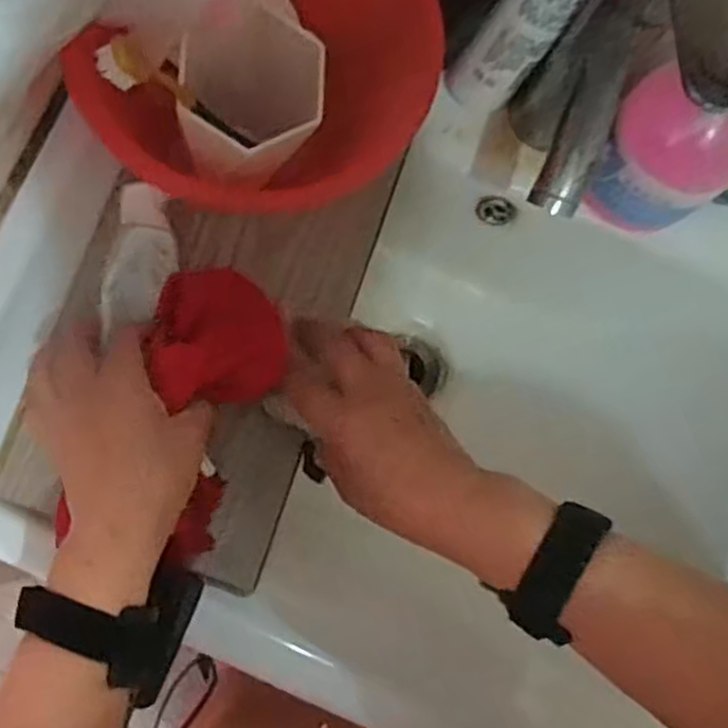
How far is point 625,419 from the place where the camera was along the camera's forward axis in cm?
58.9

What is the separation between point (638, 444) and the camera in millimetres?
585

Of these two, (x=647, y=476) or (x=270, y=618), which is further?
(x=647, y=476)

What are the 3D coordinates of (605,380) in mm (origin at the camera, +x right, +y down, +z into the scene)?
(169, 13, 595)

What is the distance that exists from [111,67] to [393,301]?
0.364m

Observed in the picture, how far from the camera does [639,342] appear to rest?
1.915 ft

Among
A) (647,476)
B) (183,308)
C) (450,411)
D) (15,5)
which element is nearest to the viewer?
(15,5)

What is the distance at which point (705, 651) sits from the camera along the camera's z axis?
350mm

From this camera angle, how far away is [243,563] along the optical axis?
454mm

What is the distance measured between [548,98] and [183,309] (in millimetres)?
286

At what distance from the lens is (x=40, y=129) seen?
45.6 cm

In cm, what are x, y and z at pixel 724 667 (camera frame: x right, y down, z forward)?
(14.6, 12.8, 34.8)

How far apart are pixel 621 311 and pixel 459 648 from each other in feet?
0.867

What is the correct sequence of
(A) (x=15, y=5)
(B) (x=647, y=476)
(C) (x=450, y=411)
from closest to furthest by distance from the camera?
(A) (x=15, y=5), (B) (x=647, y=476), (C) (x=450, y=411)

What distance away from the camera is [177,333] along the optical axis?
1.310 feet

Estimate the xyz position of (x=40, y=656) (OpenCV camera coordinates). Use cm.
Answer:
(-13.7, 12.4, 29.9)

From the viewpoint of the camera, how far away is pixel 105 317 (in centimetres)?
43.4

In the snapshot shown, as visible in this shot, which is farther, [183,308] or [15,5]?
[183,308]

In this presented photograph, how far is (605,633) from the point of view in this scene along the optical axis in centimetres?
37.0

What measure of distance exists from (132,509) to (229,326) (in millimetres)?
119

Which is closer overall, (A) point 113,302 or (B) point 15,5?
(B) point 15,5

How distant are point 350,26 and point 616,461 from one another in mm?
356

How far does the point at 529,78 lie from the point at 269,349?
0.266 meters
